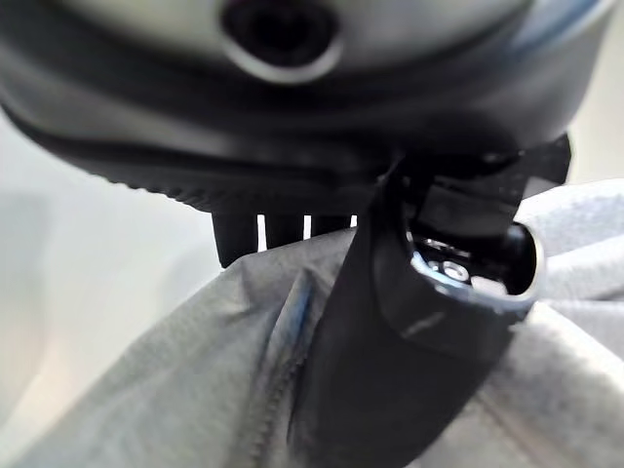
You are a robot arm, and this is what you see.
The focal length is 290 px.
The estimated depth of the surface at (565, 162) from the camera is 7.0 centimetres.
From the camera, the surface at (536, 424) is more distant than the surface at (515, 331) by 2.1 centimetres.
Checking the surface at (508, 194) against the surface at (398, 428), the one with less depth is the surface at (508, 194).
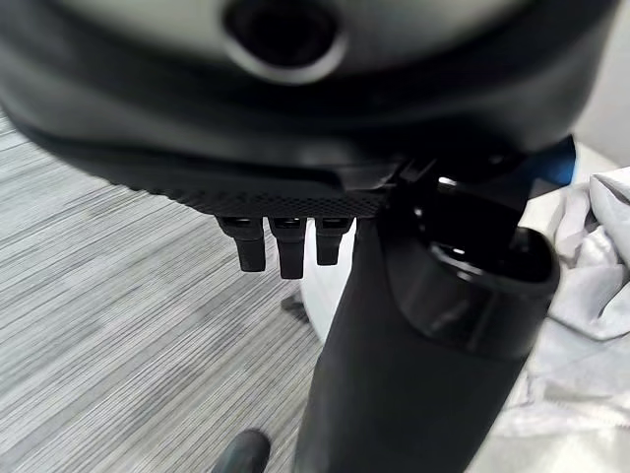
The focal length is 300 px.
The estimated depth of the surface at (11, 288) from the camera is 61.9 centimetres.
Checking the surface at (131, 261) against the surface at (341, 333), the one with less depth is the surface at (341, 333).
